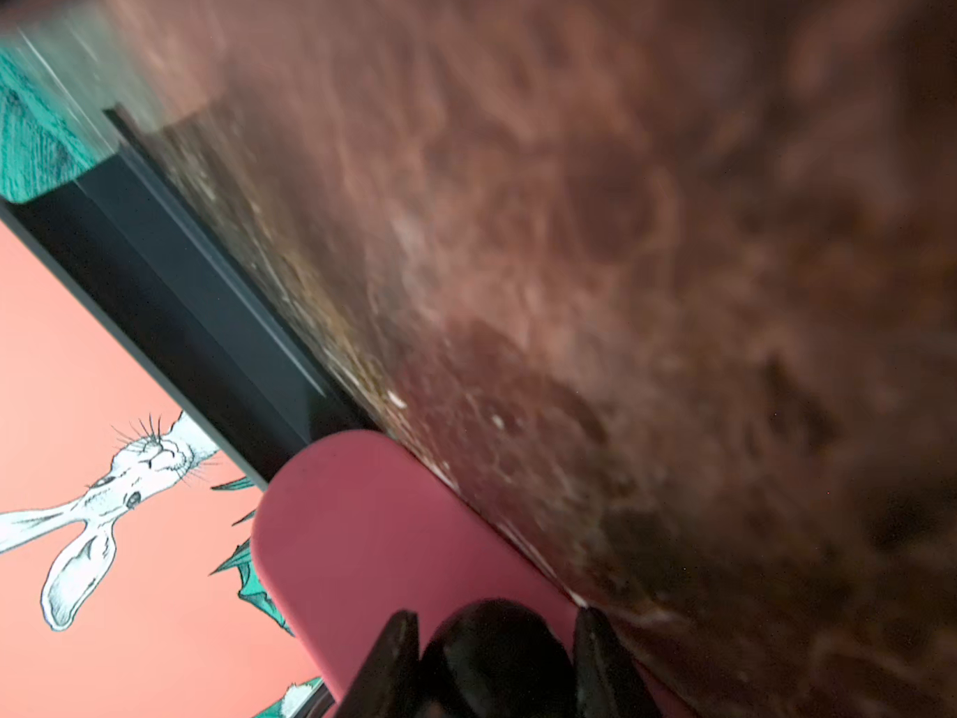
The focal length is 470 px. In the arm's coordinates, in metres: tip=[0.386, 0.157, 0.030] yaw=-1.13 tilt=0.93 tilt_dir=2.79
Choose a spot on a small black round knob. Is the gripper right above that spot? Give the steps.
Small black round knob: at (494, 675)
Going straight down, the gripper lands at: (548, 558)
Offset right in the image ≈ 0.005 m, after correcting for the viewing angle (in raw pixels, the point is left of the landing spot)
Offset up in the image ≈ 0.014 m, after correcting for the viewing angle (in raw pixels, the point is below the landing spot)
Image right, in the arm's axes = (cos(yaw), sin(yaw)) = (cos(-1.13), sin(-1.13)) = (0.427, -0.904)
Image up, in the arm's axes = (-sin(yaw), cos(yaw)) = (0.904, 0.427)
Move = offset right × image right + offset up × image up = 0.005 × (0.427, -0.904) + 0.014 × (0.904, 0.427) = (0.015, 0.001) m
New position = tip + move = (0.386, 0.157) + (0.015, 0.001) = (0.401, 0.158) m
Distance to move = √(0.015² + 0.001²) = 0.015 m
Lined up (within 0.02 m)? 0.015 < 0.02, so yes
